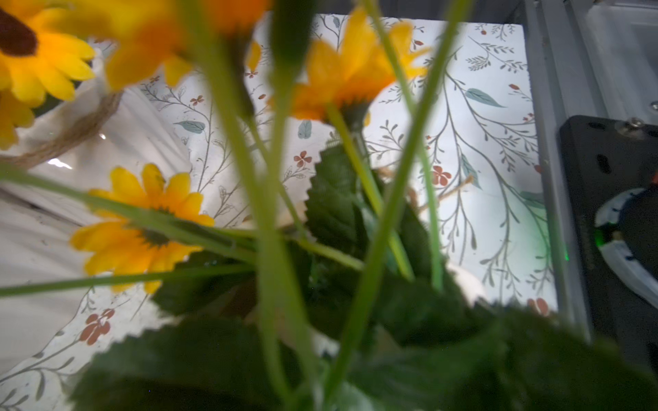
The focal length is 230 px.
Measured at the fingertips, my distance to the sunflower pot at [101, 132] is 14.6 centimetres.
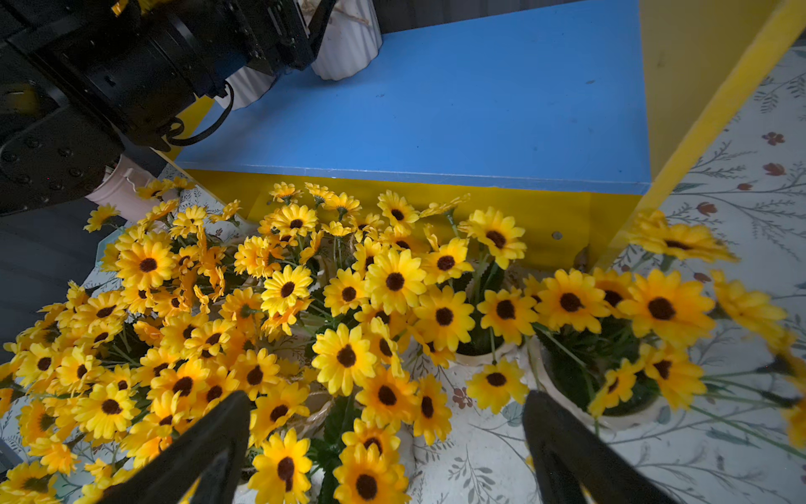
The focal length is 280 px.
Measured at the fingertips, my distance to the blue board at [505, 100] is 24.3 centimetres.
